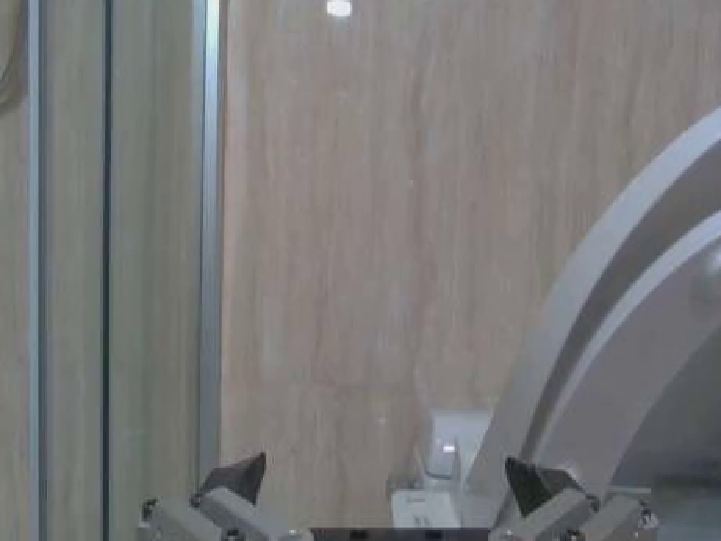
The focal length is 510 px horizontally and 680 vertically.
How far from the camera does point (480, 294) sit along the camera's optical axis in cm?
92.3

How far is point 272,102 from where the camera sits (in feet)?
2.96

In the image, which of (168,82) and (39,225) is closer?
(39,225)

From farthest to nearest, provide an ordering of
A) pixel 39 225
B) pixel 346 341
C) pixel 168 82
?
1. pixel 346 341
2. pixel 168 82
3. pixel 39 225

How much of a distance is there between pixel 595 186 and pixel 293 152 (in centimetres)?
56.0

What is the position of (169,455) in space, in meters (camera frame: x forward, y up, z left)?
(0.746, -0.208, 0.288)

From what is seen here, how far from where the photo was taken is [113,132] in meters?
0.51

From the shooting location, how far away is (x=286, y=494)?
0.86 meters

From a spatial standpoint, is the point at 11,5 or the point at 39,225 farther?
the point at 11,5

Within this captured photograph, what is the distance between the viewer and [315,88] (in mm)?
910

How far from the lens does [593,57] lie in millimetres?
954

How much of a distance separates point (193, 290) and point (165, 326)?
0.277 ft

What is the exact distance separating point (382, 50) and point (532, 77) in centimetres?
28.0

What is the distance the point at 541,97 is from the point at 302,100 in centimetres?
43.9

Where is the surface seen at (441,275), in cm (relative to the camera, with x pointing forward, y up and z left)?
(91.7, -0.8, -14.3)

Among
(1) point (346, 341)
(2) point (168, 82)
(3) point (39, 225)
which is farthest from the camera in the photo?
(1) point (346, 341)

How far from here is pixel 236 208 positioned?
0.88 meters

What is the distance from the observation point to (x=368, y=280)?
901 mm

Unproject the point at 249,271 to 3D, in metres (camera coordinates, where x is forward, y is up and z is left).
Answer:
(0.879, -0.002, 0.195)

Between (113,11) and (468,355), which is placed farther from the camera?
(468,355)

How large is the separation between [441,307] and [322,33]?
0.42m

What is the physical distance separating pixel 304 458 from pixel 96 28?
576 millimetres

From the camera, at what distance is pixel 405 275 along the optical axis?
90.9 cm
